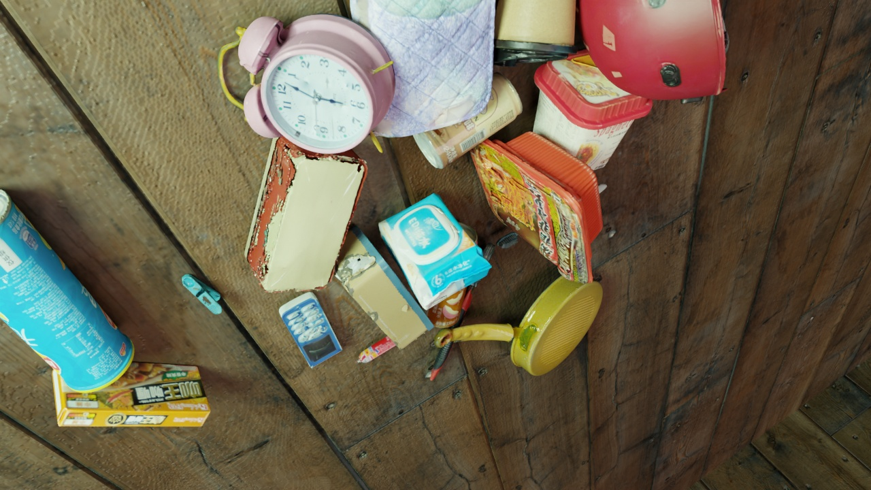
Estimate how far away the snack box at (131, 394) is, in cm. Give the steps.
Edges: (53, 394), (205, 394)
Physical size ≈ 16.7 cm
Size in the image = 205 − 53 = 152 px
Focal length ≈ 620 px
Depth = focal length × physical size / size in the image = 620 × 16.7 / 152 = 68.1 cm
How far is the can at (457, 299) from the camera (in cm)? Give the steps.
Edges: (474, 230), (437, 328)
Physical size ≈ 14.2 cm
Size in the image = √((474 − 437)² + (328 − 230)²) = 105 px
Depth = focal length × physical size / size in the image = 620 × 14.2 / 105 = 83.8 cm
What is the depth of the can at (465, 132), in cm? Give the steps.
Edges: (425, 157), (515, 88)
Physical size ≈ 12.7 cm
Size in the image = √((515 − 425)² + (157 − 88)²) = 113 px
Depth = focal length × physical size / size in the image = 620 × 12.7 / 113 = 69.7 cm
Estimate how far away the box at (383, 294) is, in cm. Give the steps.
Edges: (347, 234), (425, 332)
Physical size ≈ 15.6 cm
Size in the image = √((425 − 347)² + (332 − 234)²) = 125 px
Depth = focal length × physical size / size in the image = 620 × 15.6 / 125 = 77.4 cm
